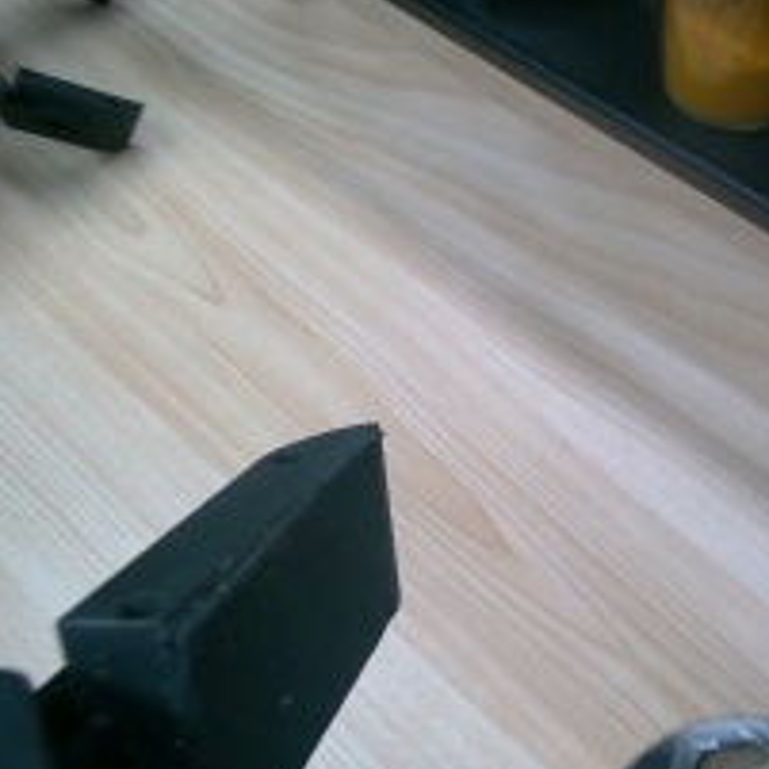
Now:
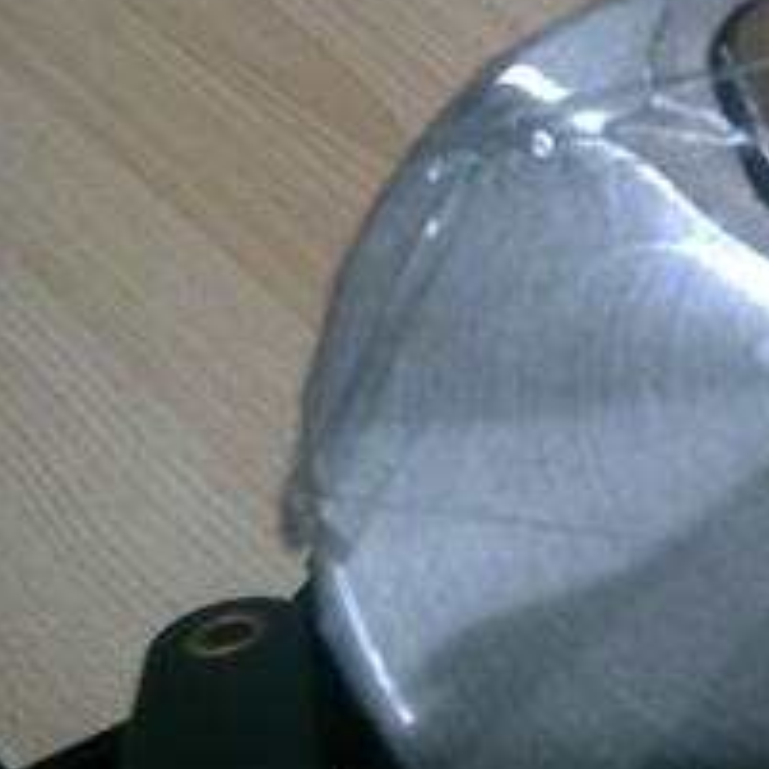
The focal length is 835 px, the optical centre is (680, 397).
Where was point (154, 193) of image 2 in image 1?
hidden
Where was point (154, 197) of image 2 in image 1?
hidden
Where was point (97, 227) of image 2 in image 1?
hidden
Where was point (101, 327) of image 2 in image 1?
hidden
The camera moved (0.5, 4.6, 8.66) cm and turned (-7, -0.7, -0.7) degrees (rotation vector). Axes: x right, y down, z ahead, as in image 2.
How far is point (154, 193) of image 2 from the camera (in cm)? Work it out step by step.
Match in image 1: hidden, so can't triangulate
Estimated depth ~ 22.3 cm
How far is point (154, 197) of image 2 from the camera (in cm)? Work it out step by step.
Match in image 1: hidden, so can't triangulate
Estimated depth ~ 22.3 cm
